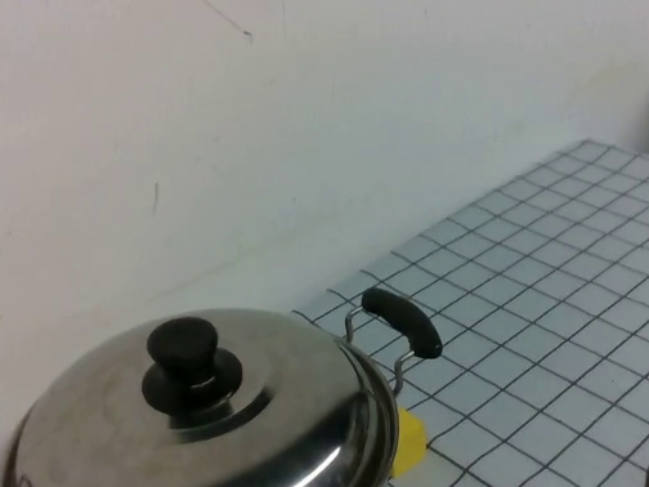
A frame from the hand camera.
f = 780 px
If a hand at the photo's centre reaches for the pot at [198, 473], does it go left or right?
(1) right
(2) left

2

If only the left half of the picture were blacked out, would the pot at [198, 473] be mostly blacked out too?
(1) no
(2) yes

2

If the two vertical halves of the frame changed places, would the black knob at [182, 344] be found to the right of the centre line?
(1) no
(2) yes

2

